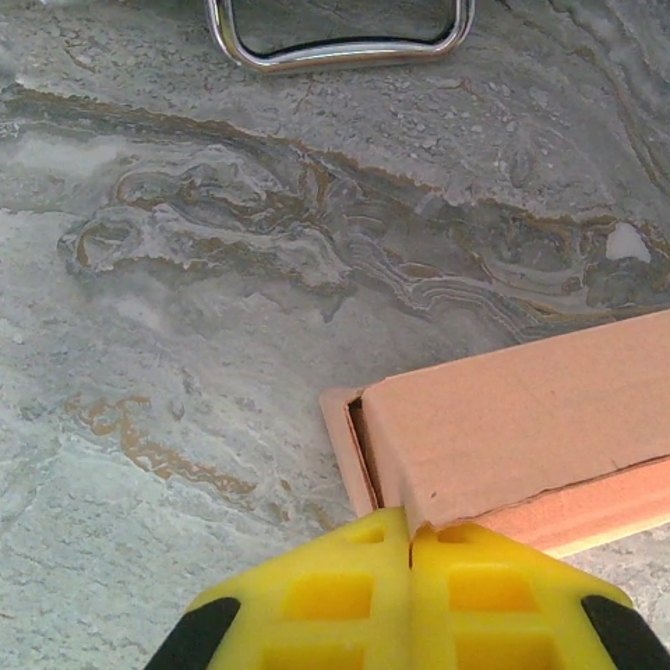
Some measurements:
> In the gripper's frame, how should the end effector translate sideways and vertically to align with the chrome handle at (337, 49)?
left: 28 millimeters, then up: 81 millimeters
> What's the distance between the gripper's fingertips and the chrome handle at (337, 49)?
195 millimeters
